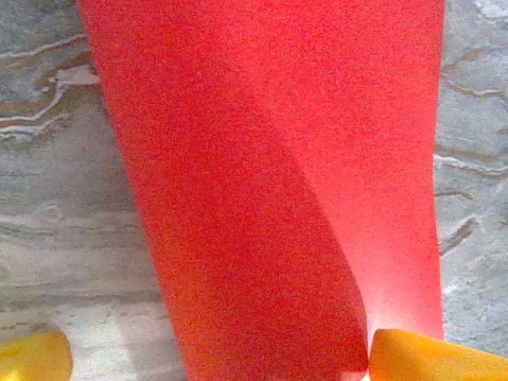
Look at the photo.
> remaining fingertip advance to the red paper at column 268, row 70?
0.7 in
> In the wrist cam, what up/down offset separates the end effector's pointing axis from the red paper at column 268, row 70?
up 2.3 in
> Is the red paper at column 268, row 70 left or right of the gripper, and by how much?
right 0.4 in
